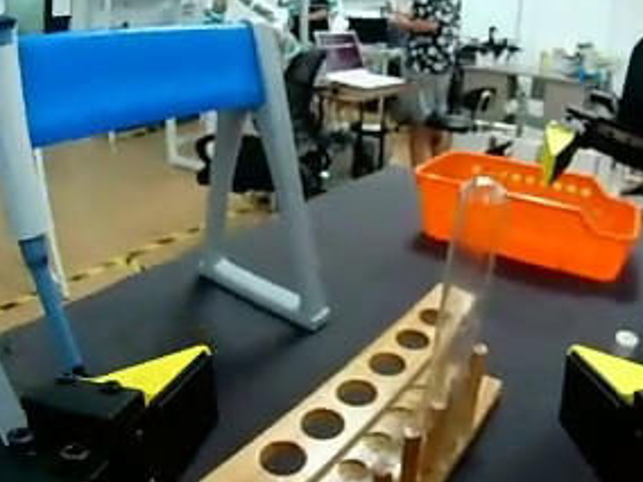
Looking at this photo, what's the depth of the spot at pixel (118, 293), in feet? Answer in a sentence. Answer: The spot at pixel (118, 293) sits about 1.6 feet away.
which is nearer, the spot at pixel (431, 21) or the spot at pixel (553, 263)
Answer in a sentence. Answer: The nearer one is the spot at pixel (553, 263).
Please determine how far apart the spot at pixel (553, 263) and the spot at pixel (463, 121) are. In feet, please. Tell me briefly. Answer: About 7.3 feet.
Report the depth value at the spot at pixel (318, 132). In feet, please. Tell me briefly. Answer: About 6.6 feet from the camera.
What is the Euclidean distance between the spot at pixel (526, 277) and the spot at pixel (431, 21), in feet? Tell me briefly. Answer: Roughly 7.5 feet in a straight line.
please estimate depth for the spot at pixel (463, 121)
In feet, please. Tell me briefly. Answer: Roughly 8.5 feet.
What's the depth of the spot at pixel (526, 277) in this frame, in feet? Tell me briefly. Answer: About 1.7 feet.
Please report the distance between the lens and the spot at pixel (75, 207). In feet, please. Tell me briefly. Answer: 8.9 feet, roughly.
